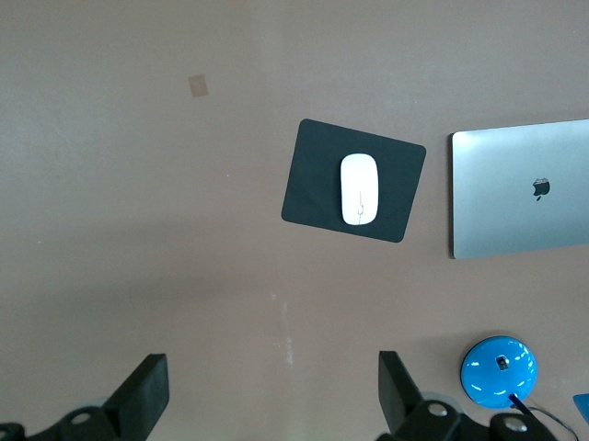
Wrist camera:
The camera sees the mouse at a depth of 0.558m.
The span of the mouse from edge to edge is 0.058m.
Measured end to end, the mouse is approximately 0.112m.
